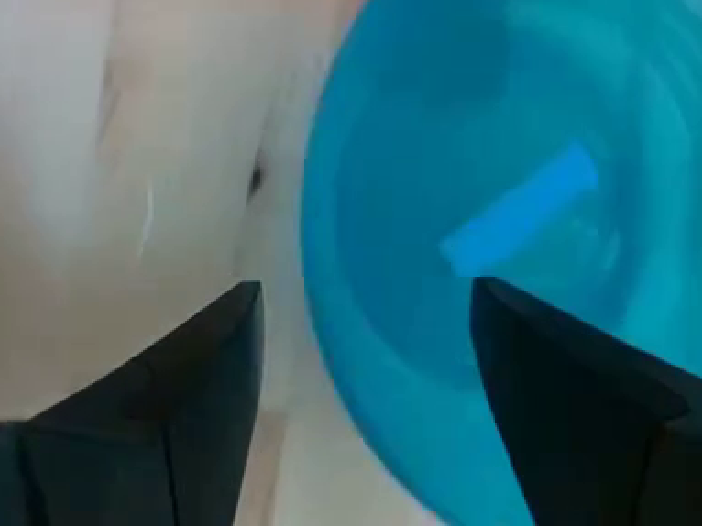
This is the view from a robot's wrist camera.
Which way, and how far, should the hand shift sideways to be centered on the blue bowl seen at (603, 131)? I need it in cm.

6.2 cm to the right, approximately.

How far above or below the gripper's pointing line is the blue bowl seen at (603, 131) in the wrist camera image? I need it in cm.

Nudge it 2.2 cm up.

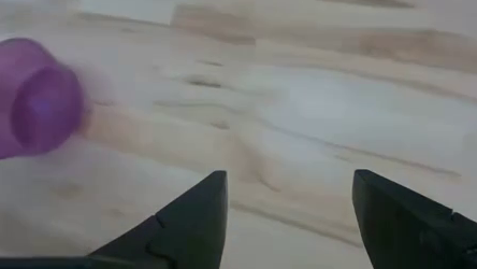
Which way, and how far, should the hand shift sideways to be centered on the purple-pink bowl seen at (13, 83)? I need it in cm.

26.5 cm to the left, approximately.

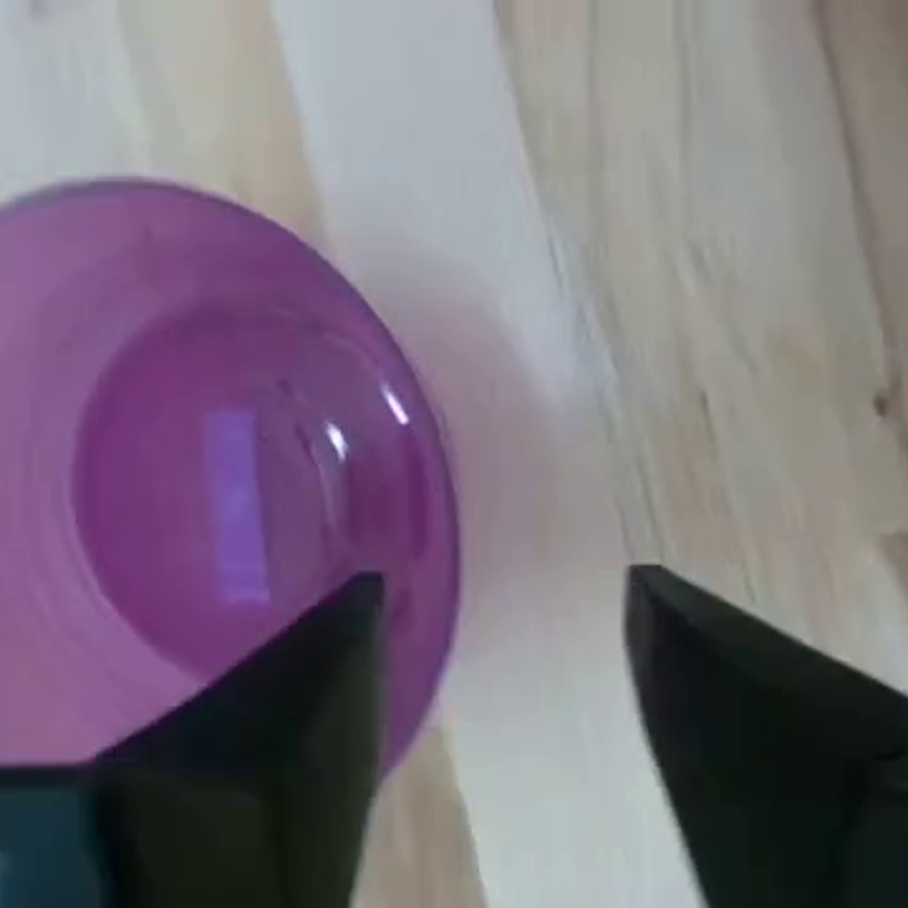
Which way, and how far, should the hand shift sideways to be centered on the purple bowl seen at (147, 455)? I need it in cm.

7.2 cm to the left, approximately.

